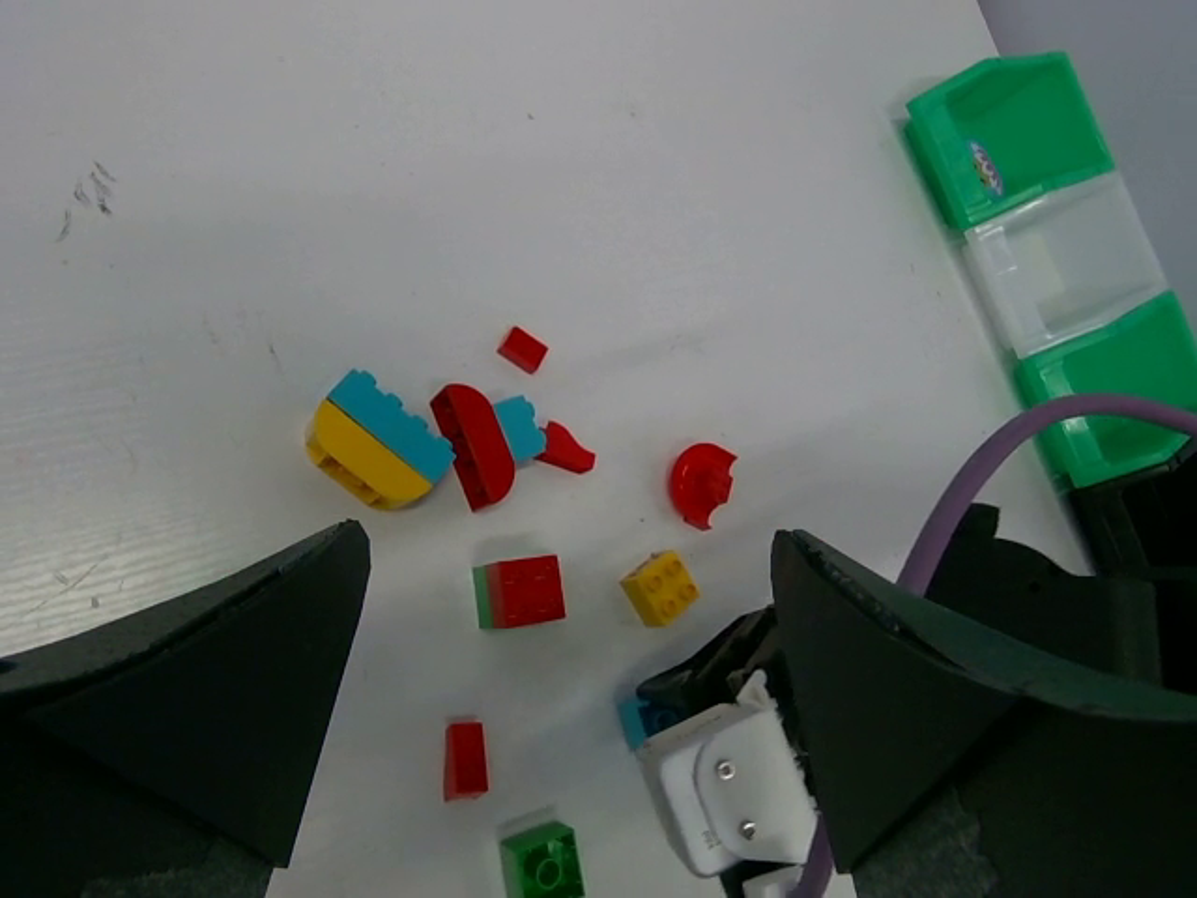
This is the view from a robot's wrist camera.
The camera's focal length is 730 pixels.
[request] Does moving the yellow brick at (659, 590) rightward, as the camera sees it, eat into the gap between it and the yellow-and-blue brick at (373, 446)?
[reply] No
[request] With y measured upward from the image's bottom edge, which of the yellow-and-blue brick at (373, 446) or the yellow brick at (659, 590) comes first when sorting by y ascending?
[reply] The yellow brick
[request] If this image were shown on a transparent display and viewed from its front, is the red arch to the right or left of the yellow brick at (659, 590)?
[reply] Left
